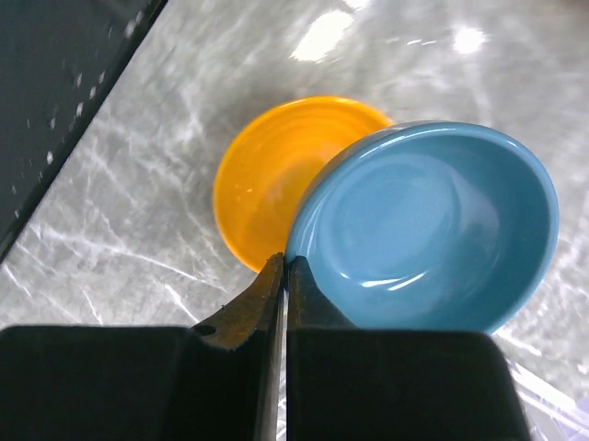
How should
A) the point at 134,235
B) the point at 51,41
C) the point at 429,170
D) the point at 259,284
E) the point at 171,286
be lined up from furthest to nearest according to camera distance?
1. the point at 171,286
2. the point at 134,235
3. the point at 51,41
4. the point at 429,170
5. the point at 259,284

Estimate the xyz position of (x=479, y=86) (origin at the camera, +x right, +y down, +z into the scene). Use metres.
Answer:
(0.131, -0.097, 0.263)

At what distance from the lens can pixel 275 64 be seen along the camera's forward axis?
0.229m

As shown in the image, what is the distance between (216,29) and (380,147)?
147 mm

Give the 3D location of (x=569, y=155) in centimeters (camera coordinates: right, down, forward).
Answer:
(23.1, -5.4, 30.9)

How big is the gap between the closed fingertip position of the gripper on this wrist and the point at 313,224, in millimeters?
19

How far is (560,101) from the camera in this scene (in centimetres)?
28.2

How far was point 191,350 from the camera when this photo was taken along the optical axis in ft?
0.118

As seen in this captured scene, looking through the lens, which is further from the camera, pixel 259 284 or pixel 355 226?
pixel 355 226

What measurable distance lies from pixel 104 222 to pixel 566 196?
15.49 inches

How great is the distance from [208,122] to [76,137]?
8.2 centimetres

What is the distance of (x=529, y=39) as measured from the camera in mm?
254

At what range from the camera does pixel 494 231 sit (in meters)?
0.166

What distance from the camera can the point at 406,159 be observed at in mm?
151

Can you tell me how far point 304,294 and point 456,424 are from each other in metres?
0.073

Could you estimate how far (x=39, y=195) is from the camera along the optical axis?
238 millimetres

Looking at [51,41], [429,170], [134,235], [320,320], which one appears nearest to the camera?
[320,320]

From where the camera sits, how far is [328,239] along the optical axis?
164 millimetres

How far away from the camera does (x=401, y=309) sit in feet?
0.587

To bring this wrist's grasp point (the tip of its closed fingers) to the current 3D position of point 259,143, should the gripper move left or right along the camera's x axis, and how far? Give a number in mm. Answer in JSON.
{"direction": "left", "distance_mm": 21}

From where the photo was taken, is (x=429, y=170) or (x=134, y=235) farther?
(x=134, y=235)

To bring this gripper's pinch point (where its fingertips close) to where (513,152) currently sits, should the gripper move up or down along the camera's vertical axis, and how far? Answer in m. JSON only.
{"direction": "up", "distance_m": 0.042}

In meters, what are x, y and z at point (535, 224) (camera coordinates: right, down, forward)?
(0.099, 0.003, 0.152)

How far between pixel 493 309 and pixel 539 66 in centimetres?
20.2

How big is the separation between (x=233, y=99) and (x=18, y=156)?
0.453ft

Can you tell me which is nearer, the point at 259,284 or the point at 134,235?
the point at 259,284

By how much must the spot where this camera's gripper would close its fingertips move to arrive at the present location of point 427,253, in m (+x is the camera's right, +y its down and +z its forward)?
(0.066, -0.002, 0.026)
